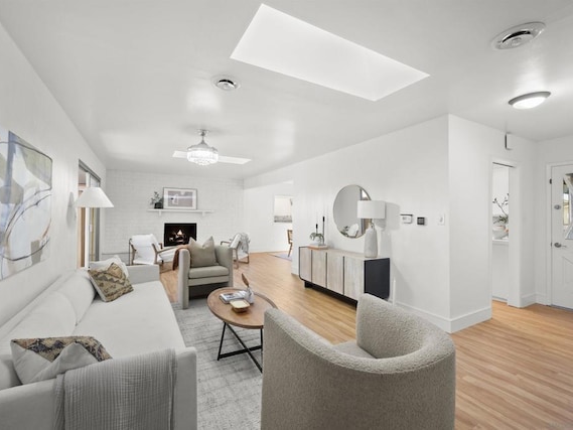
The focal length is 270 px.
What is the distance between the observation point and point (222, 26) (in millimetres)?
1556

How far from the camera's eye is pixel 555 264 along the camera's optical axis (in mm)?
4032

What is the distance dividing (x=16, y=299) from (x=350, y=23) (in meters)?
2.70

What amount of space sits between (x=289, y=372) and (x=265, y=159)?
458cm

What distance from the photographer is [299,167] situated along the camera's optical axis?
5.55m

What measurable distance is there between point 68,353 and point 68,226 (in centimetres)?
253

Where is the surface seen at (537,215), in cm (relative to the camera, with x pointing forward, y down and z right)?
(419, 0, 371)

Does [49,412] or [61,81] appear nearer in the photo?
[49,412]

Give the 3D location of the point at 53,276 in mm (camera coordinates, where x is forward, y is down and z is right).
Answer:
(2463, 582, -2206)

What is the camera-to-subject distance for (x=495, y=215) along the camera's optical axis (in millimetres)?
4500

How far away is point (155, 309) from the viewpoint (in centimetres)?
233

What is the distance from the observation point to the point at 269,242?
908cm

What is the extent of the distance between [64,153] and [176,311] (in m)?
2.25

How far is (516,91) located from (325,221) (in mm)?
2958

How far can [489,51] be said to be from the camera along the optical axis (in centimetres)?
186

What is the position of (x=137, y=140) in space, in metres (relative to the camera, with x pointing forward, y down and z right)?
(3.98, -1.12, -2.26)

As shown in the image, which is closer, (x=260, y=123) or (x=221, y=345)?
(x=221, y=345)

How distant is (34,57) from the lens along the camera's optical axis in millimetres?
1824

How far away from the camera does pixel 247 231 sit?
28.1 feet

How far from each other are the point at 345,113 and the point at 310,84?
0.82 m

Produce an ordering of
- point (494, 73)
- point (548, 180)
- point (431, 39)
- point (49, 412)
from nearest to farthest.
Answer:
point (49, 412) → point (431, 39) → point (494, 73) → point (548, 180)

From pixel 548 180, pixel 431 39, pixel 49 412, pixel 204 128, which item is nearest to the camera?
pixel 49 412

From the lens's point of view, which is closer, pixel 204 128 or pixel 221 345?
pixel 221 345
